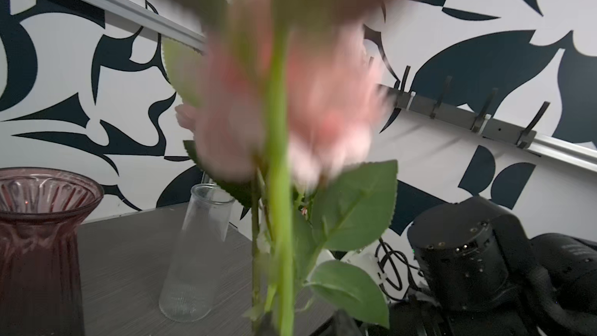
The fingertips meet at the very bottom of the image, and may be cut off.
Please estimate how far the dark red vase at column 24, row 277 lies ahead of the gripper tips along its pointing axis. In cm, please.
It's 11.9 cm.

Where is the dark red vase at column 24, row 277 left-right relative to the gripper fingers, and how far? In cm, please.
Approximately 26.6 cm left.

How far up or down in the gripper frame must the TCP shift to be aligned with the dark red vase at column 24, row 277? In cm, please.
Go 10.1 cm down.

